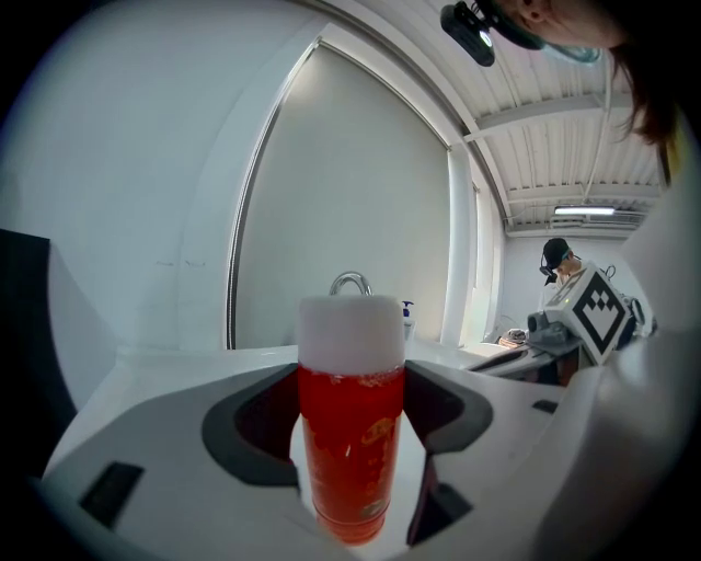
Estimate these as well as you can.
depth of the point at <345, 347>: 0.080 m
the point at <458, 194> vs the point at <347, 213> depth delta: 0.649 m
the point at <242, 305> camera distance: 0.456 m
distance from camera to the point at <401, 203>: 0.889 m
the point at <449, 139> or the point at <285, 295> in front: the point at <285, 295>
